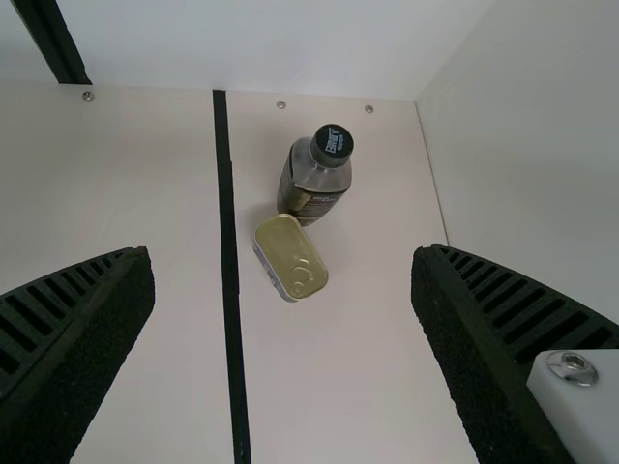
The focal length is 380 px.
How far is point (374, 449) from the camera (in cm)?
43.6
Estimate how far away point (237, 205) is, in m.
0.494
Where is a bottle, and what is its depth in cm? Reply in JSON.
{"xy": [316, 176], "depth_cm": 38.5}
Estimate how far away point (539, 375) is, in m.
0.061
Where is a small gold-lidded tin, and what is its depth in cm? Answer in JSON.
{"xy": [295, 270], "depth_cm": 43.5}
